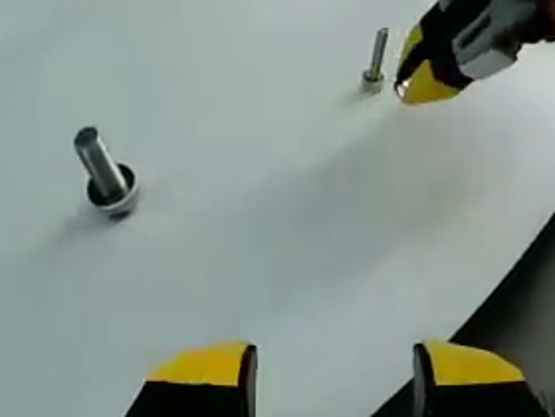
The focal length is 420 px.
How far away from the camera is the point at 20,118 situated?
33.6 centimetres

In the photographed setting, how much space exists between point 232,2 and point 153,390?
424 millimetres

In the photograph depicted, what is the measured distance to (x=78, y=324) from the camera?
243 mm

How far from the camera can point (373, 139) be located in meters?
0.315

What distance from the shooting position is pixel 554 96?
34.5 centimetres

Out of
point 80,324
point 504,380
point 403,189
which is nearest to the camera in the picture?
point 504,380

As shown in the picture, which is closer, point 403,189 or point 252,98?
point 403,189

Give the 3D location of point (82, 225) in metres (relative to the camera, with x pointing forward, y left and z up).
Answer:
(0.279, 0.140, -0.015)

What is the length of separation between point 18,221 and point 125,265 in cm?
10.4

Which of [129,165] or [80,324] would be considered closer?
[80,324]

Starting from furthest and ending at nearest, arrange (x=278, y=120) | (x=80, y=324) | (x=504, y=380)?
1. (x=278, y=120)
2. (x=80, y=324)
3. (x=504, y=380)

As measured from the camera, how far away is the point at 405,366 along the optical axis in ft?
0.747

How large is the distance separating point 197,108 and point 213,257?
133 mm

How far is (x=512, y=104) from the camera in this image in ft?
1.109

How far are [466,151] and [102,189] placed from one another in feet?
0.896

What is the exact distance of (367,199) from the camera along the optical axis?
288mm

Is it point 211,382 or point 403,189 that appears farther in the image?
point 403,189

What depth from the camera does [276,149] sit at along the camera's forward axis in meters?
0.311

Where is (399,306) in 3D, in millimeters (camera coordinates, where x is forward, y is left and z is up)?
(247, -74, -62)

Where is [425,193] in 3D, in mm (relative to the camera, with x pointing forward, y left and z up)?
(289, -106, 10)

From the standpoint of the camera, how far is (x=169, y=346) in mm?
238

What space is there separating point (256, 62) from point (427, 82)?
167mm

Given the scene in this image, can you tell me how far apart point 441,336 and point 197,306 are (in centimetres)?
14.9
